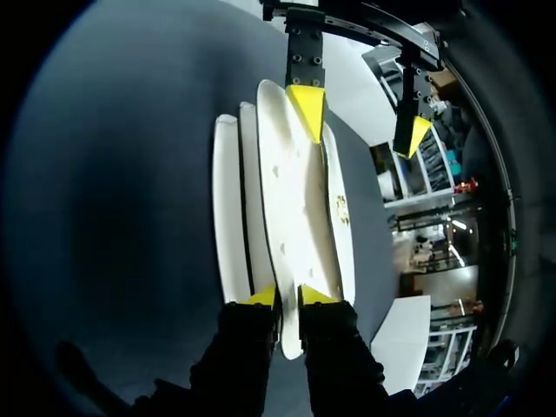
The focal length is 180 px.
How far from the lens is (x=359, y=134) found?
51.7 centimetres

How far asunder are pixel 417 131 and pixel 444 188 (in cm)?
241.0

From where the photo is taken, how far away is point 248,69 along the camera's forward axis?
20.1 cm

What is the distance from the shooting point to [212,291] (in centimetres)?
12.5

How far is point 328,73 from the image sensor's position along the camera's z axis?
374 mm

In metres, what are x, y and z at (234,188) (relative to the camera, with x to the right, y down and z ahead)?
(-0.044, -0.023, 0.150)

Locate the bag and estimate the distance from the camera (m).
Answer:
(291, 199), 0.126 m

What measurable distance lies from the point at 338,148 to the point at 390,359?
0.51 meters

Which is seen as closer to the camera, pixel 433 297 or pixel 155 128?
pixel 155 128

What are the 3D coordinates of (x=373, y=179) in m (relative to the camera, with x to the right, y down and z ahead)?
(0.273, -0.117, 0.535)

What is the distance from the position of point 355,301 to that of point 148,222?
0.33 m

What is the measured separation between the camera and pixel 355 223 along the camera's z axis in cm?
34.8

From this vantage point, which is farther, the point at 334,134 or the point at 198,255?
the point at 334,134

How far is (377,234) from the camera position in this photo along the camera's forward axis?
46.1 cm

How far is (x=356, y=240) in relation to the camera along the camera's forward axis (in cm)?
33.8

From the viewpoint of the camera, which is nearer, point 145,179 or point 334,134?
point 145,179

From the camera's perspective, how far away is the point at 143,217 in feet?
0.32

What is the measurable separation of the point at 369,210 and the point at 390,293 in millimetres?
312
